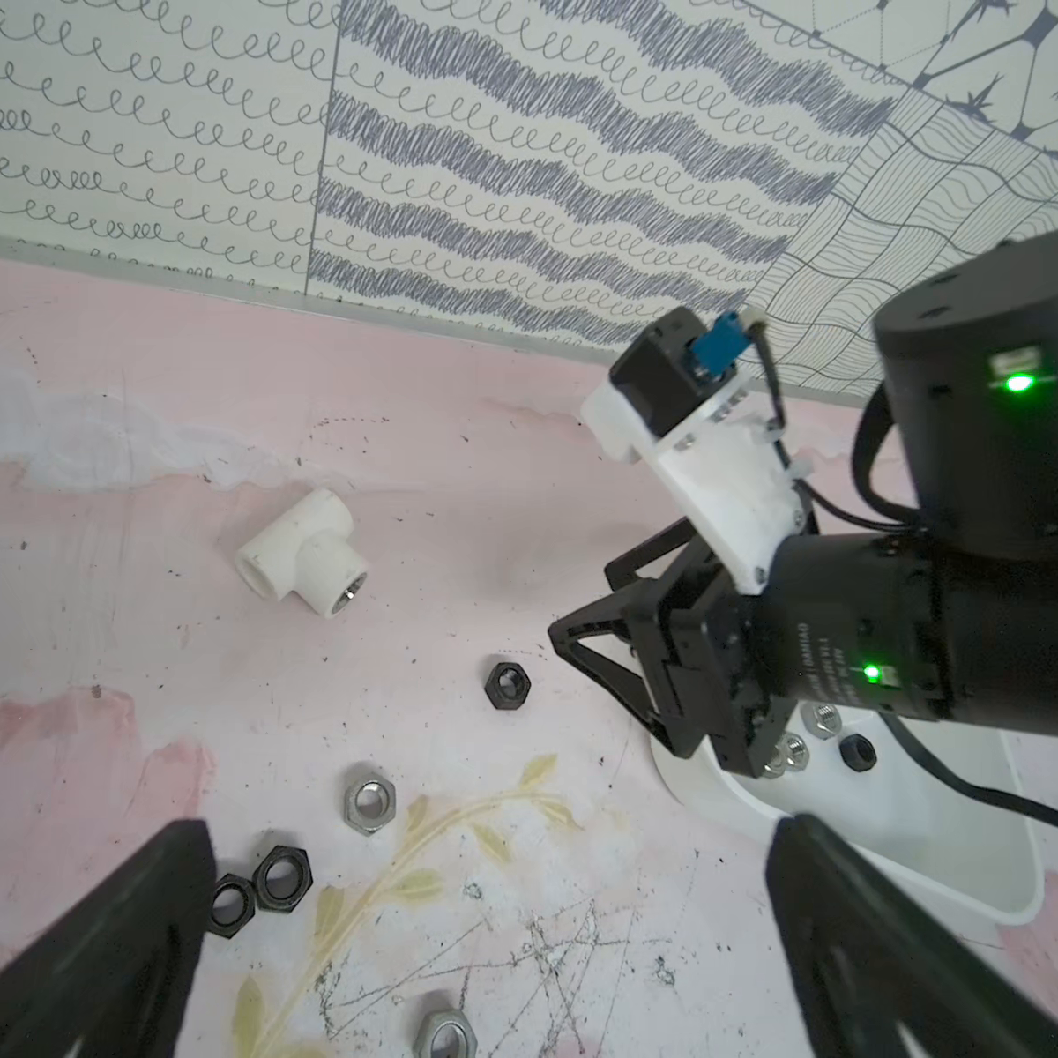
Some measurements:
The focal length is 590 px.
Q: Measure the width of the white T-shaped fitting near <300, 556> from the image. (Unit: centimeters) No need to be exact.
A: 6 centimeters
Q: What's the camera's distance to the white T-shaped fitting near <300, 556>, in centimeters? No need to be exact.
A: 32 centimeters
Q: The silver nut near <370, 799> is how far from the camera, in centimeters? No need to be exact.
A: 30 centimeters
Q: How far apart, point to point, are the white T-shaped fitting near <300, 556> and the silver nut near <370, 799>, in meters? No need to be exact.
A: 0.12 meters
